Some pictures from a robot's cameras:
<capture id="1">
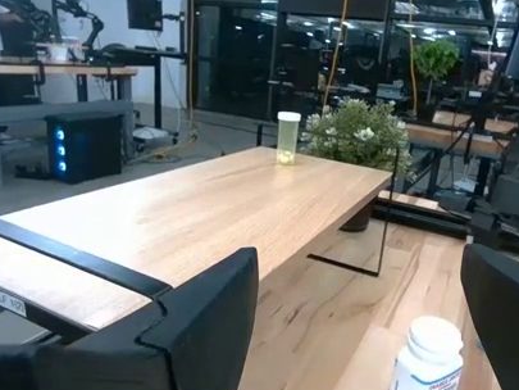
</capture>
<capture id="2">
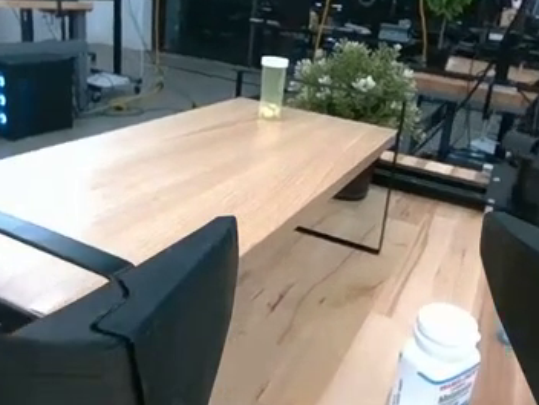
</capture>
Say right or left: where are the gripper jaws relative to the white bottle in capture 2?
Left.
